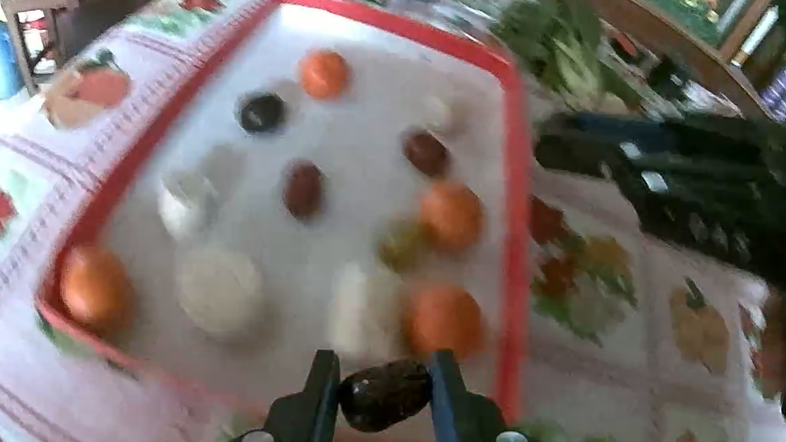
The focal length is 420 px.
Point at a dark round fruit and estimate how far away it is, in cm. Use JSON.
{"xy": [423, 149], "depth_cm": 23.5}
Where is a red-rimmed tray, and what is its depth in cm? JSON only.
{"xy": [401, 60], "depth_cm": 30.6}
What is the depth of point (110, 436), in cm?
13.3
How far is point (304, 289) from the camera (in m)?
0.189
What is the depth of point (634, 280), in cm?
25.2
